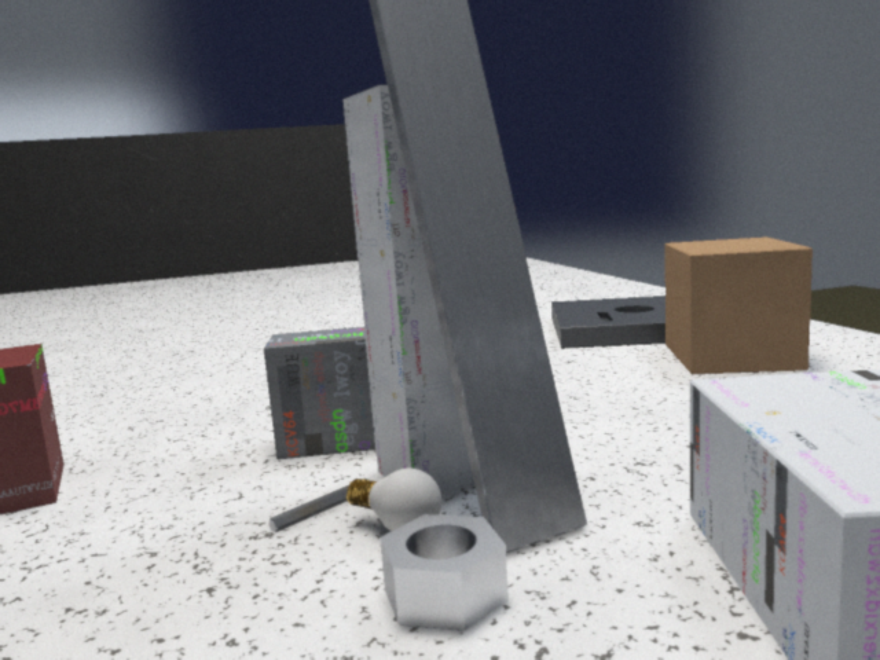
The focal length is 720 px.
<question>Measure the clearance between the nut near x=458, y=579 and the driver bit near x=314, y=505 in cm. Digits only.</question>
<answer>6.9</answer>
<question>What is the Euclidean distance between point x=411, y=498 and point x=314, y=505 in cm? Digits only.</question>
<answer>5.8</answer>
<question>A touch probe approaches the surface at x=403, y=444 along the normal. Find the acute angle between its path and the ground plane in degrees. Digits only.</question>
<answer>0</answer>
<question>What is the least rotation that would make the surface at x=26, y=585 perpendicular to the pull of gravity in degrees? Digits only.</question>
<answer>0</answer>
